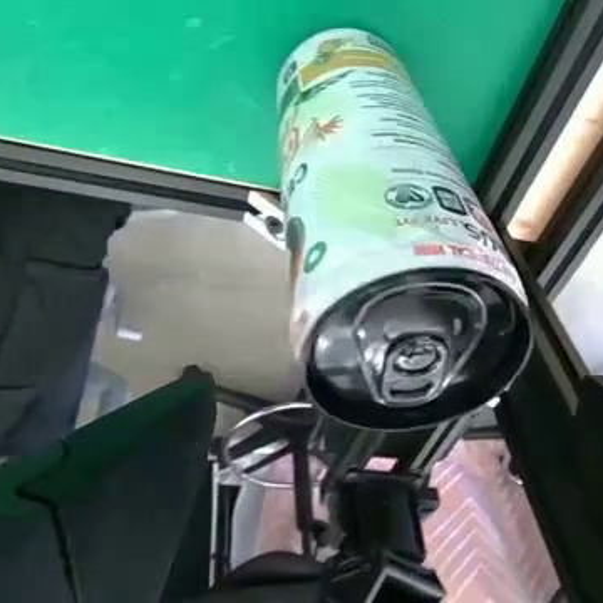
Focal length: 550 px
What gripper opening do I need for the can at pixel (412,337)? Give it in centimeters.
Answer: A gripper closing on the can at pixel (412,337) needs an opening of about 4.9cm.
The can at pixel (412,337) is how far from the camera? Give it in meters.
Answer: From the lens, the can at pixel (412,337) is about 0.125m away.
